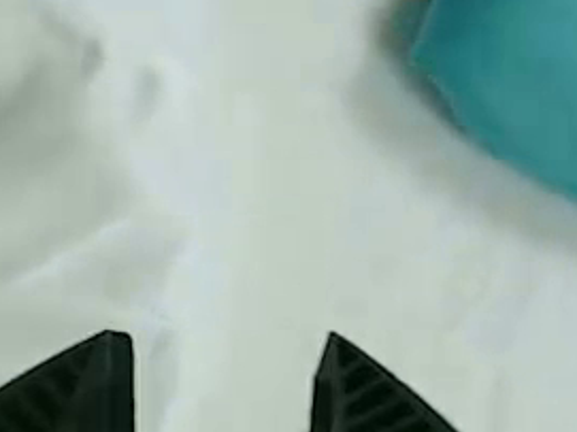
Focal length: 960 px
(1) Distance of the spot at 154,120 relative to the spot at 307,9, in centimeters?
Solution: 4.3 cm
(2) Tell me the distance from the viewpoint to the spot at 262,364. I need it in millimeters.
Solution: 224 mm
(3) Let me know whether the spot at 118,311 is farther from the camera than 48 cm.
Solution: no
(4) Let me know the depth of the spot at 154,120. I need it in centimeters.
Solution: 21.6 cm
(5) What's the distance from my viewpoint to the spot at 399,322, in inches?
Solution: 9.1 in
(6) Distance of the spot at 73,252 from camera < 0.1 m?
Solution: no
